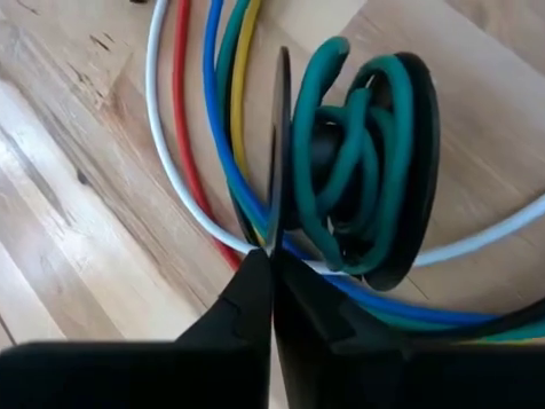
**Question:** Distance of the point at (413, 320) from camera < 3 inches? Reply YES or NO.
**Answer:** NO

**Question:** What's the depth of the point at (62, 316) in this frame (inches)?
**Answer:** 8.8 inches

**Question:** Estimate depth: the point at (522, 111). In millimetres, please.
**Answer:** 122 millimetres

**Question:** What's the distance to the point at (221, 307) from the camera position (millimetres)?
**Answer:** 67 millimetres

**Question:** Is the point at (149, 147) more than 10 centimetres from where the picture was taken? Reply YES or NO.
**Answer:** YES

